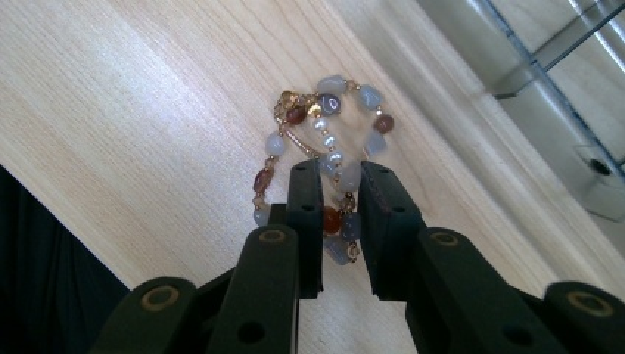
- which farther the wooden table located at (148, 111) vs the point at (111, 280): The point at (111, 280).
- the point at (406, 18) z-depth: 0.13 meters.
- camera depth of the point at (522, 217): 0.14 meters.
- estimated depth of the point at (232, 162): 0.14 meters.
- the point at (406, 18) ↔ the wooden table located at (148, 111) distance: 0.12 meters.
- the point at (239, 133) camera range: 0.14 meters.
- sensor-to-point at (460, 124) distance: 0.13 meters.
